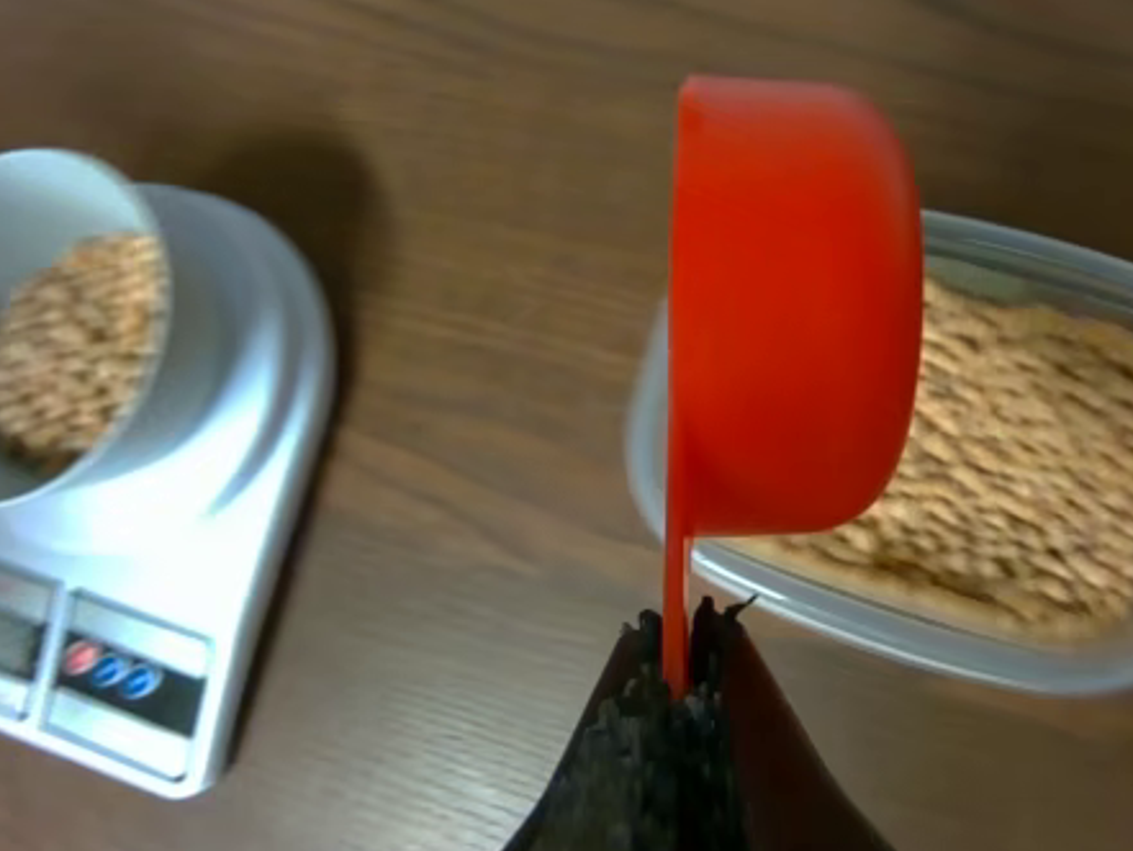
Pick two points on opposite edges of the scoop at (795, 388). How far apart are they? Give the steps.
Physical span ≈ 2.9 cm
Edge pixels: (670, 386), (914, 391)
Apparent span = √((914 − 670)² + (391 − 386)²) = 244 px
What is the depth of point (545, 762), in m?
0.300
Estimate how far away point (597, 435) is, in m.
0.316
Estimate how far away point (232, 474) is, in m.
0.301
